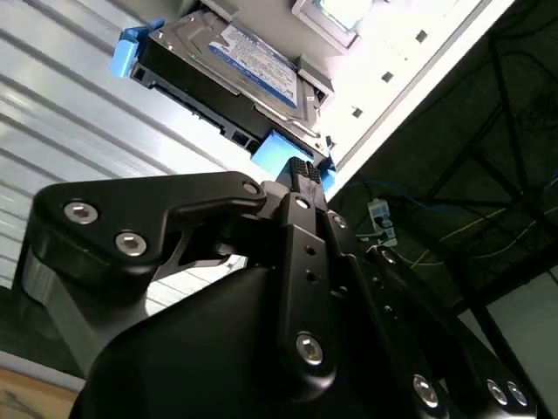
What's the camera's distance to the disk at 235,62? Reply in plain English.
19.0 centimetres, roughly.
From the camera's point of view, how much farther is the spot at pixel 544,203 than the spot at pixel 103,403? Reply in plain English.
by 124.1 centimetres
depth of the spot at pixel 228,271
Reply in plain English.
Depth: 43.6 centimetres.
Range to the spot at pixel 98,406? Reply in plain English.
It's roughly 5.0 centimetres from the lens.
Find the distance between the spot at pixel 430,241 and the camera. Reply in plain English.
Roughly 137.0 centimetres.
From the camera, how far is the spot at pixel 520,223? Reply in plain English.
It's 133.4 centimetres away.
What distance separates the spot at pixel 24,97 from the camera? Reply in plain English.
Maybe 32.0 centimetres.
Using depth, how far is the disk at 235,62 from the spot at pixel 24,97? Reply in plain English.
approx 25.1 centimetres
